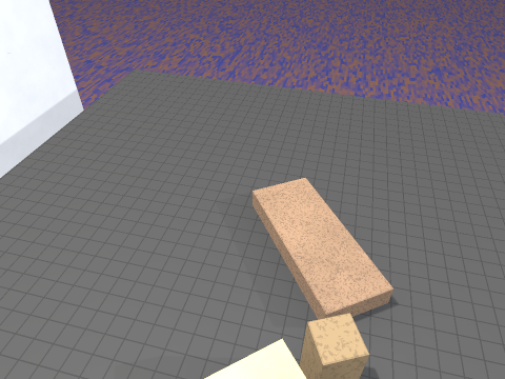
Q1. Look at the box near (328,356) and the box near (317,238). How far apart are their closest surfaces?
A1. about 27 millimetres

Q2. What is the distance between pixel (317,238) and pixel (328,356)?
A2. about 141 millimetres

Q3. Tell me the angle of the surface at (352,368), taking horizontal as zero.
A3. about 90°

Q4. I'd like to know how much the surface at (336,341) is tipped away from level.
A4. about 0°

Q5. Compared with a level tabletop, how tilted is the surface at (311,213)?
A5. about 0°

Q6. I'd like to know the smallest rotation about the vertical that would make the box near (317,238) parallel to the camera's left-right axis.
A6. about 69°

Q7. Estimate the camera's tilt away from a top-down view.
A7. about 50°

